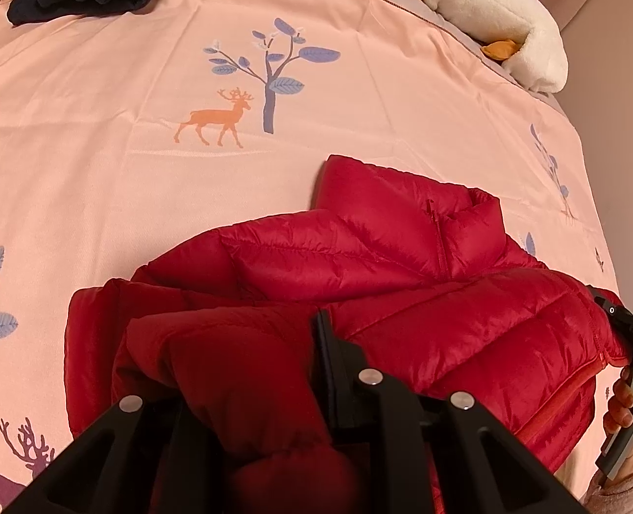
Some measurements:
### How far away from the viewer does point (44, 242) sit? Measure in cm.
13.9 cm.

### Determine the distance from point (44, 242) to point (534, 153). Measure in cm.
72.4 cm.

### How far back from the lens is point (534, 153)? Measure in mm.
461 mm.

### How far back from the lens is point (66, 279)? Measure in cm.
14.0 cm.

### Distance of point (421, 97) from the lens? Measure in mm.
353 mm.

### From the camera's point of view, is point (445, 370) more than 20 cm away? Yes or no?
No.

